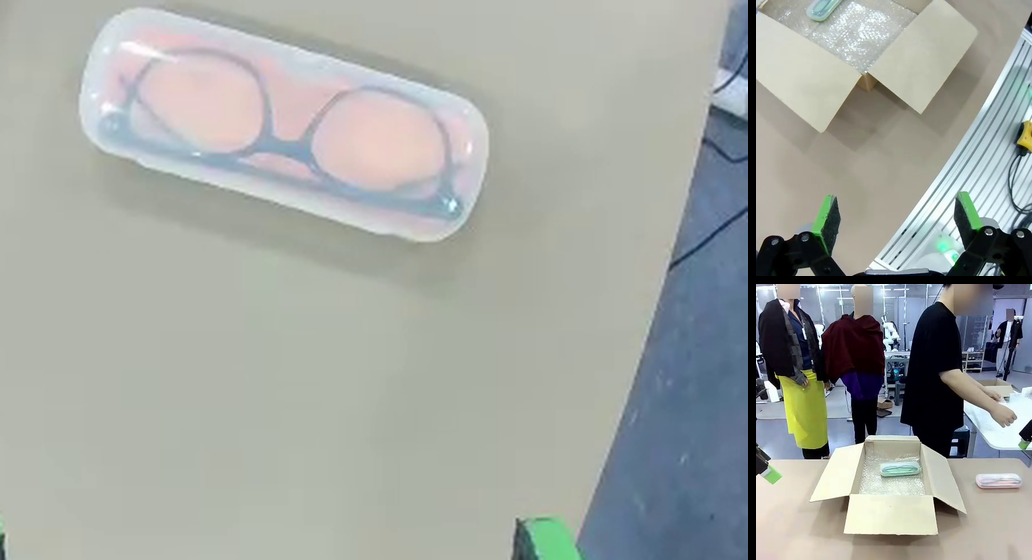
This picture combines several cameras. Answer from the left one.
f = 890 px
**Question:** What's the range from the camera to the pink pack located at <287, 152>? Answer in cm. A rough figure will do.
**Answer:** 35 centimetres

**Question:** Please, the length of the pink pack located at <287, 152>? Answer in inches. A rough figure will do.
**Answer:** 7 inches

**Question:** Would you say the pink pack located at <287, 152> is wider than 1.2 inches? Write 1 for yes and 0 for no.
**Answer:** 1

